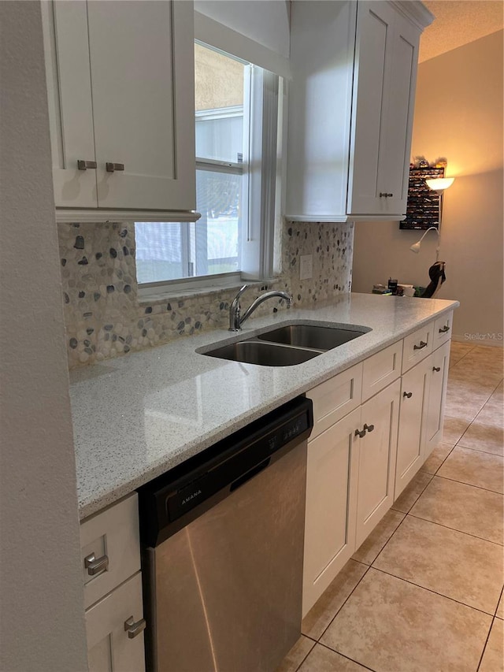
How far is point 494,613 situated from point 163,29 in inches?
86.9

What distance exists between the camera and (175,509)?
41.2 inches

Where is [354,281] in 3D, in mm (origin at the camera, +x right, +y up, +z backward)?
(1311, 693, -6715)

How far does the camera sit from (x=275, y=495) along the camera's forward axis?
4.67ft

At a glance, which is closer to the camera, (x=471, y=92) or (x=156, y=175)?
(x=156, y=175)

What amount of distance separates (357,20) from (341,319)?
1.29m

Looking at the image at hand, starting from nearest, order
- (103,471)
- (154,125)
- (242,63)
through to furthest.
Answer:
(103,471) < (154,125) < (242,63)

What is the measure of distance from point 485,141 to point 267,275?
13.8 ft

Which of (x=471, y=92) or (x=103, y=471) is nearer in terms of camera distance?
(x=103, y=471)

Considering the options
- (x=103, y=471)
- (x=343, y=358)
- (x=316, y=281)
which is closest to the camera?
(x=103, y=471)

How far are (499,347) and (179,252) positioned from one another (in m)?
4.69

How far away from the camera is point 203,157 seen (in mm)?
2207

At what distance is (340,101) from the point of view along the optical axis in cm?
236

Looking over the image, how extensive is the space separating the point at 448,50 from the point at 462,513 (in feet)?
16.4

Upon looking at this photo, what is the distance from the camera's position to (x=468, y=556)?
2270mm

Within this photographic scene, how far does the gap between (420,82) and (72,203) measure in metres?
5.69

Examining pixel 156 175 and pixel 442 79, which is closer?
pixel 156 175

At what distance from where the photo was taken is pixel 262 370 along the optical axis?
63.8 inches

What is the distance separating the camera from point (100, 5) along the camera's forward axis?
3.88 feet

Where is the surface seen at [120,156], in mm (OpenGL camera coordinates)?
(-322, 438, -1284)

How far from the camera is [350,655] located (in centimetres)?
175

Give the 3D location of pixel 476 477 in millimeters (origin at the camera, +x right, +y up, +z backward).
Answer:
(1270, -796, -2973)

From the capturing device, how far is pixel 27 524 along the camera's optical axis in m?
0.54
